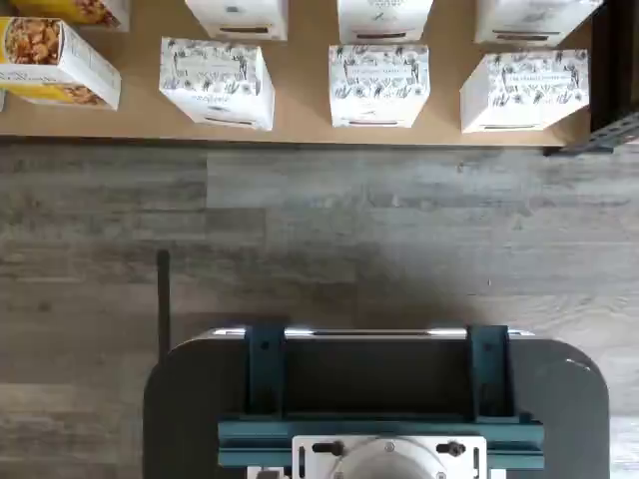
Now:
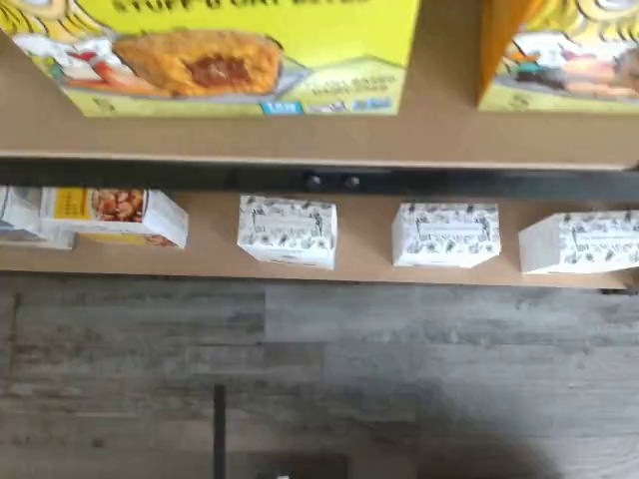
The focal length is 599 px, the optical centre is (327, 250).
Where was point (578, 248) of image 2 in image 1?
[507, 90]
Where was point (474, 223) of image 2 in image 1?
[403, 64]
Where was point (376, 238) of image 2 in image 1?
[315, 97]
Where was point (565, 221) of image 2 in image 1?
[495, 61]
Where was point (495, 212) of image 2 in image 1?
[425, 52]
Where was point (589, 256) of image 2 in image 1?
[517, 98]
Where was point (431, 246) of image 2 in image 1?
[359, 91]
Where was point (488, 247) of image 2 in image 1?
[417, 91]
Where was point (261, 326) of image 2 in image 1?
[203, 193]
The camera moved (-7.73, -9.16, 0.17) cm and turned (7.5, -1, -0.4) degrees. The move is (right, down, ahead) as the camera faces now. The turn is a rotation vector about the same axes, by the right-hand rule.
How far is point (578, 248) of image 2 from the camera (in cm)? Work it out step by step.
Match in image 1: (507, 90)
Lens distortion: small
Corrected for the turn = (507, 90) rotated by (-7.5, 1, 0.4) degrees = (515, 172)
Shift in y = 172 − 248 = -76 px
Pixels from centre = 172 − 250 = -78 px
Depth = (focal length × move down − pixels from centre × move ahead) ÷ shift = (599 × (-9.16) − (-78) × 0.17) ÷ (-76) = (-5486.84 − (-13.26)) ÷ (-76) = -5473.58 ÷ (-76) = 72.0 cm
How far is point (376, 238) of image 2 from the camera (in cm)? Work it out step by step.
Match in image 1: (315, 97)
Lens distortion: small
Corrected for the turn = (315, 97) rotated by (-7.5, 1, 0.4) degrees = (326, 178)
Shift in y = 178 − 238 = -60 px
Pixels from centre = 178 − 250 = -72 px
Depth = (focal length × move down − pixels from centre × move ahead) ÷ shift = (599 × (-9.16) − (-72) × 0.17) ÷ (-60) = (-5486.84 − (-12.24)) ÷ (-60) = -5474.6 ÷ (-60) = 91.2 cm
